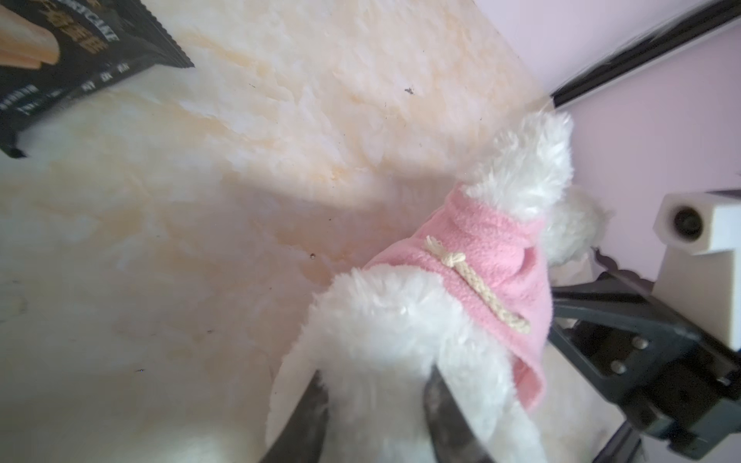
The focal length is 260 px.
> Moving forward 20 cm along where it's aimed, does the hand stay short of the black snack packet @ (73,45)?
no
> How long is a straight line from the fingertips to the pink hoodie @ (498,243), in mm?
77 mm
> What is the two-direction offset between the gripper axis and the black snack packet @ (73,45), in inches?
left by 4.9 in, up by 3.9 in
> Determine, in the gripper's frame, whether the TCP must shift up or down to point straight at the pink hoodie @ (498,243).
up
